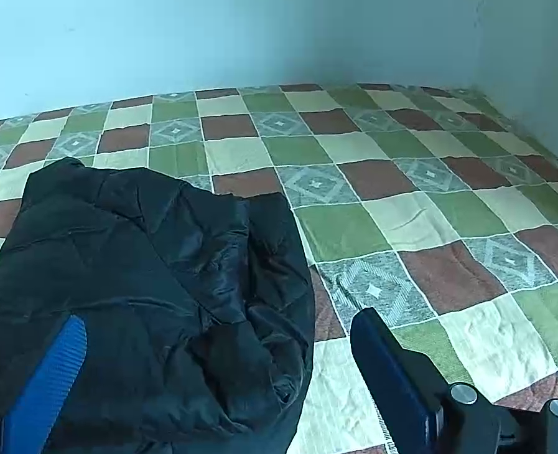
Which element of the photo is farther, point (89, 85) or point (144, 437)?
point (89, 85)

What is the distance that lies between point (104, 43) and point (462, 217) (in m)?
0.805

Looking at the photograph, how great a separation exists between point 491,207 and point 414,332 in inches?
11.17

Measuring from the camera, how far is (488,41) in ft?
2.860

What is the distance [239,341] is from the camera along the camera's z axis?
8.26 inches

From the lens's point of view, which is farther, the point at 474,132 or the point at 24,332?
the point at 474,132

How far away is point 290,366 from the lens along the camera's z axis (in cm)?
22.0

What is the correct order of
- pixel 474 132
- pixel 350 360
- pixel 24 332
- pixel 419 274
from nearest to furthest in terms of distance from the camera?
1. pixel 24 332
2. pixel 350 360
3. pixel 419 274
4. pixel 474 132

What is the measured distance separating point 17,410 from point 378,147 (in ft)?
2.131

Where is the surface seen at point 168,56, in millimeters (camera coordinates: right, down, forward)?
(-243, -390, 792)

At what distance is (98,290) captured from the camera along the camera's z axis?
9.73 inches

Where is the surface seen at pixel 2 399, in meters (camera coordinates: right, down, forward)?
(-0.057, 0.038, 0.060)

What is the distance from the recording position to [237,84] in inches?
33.90

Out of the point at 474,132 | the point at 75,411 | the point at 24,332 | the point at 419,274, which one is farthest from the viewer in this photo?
the point at 474,132

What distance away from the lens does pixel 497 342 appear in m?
0.320

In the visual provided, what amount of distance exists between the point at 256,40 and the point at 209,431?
82.6cm

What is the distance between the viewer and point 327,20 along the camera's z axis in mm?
812

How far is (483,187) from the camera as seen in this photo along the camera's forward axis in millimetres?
554

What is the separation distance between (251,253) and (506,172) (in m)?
0.541

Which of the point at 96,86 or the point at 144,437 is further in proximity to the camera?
the point at 96,86

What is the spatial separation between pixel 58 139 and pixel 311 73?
0.597 metres

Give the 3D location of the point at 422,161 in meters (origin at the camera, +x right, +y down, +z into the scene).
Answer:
(0.245, -0.107, 0.610)

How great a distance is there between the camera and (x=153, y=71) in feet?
2.634
